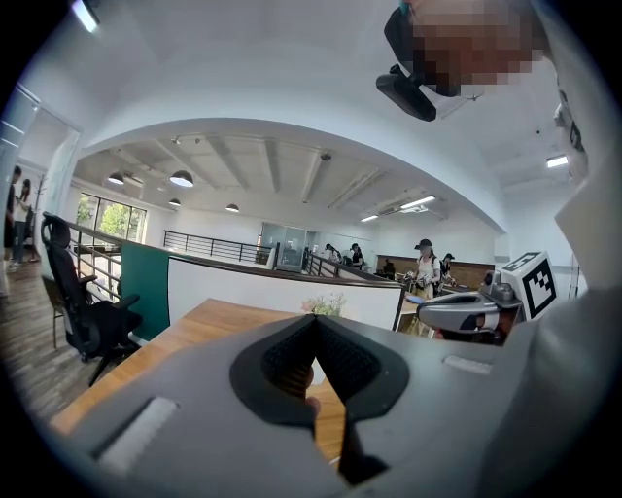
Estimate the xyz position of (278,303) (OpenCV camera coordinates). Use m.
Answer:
(-0.229, 0.382, 0.903)

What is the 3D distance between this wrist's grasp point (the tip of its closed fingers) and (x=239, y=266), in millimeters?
942

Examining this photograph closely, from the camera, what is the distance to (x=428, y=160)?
120.9 cm

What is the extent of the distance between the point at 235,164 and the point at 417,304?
17.666 feet

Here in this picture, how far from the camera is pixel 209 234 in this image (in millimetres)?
5123

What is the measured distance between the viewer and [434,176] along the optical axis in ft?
4.004

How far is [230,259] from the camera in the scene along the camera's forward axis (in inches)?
210.57

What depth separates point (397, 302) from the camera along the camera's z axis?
107.1cm

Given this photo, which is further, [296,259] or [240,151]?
[296,259]

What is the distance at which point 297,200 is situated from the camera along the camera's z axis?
565.6 centimetres

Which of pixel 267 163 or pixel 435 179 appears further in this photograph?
pixel 267 163

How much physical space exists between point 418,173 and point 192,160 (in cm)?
546.8

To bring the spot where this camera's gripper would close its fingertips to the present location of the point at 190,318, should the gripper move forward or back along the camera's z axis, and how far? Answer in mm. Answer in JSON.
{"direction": "forward", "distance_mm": 433}

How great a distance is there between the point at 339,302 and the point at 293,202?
5590 millimetres

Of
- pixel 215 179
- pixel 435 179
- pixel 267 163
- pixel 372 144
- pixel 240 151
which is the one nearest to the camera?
pixel 372 144

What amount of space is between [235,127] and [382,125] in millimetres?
1351

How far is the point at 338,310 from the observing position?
391 mm

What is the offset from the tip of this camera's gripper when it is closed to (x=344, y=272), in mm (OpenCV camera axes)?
(493, 392, 2209)

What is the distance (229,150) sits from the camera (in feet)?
10.558

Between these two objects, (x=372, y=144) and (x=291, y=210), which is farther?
(x=291, y=210)

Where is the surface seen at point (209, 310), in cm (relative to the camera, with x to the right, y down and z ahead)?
(-57.4, 36.2, 67.1)

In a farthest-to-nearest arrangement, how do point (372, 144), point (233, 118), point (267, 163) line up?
point (267, 163)
point (372, 144)
point (233, 118)

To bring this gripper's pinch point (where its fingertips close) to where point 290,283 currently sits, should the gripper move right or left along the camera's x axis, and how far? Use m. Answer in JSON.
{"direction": "left", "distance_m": 0.159}

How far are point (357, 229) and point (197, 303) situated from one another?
591.3cm

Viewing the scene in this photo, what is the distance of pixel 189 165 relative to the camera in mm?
3369

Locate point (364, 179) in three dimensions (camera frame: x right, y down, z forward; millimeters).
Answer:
(1430, -1839, 3767)

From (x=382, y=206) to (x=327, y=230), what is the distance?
90.38 inches
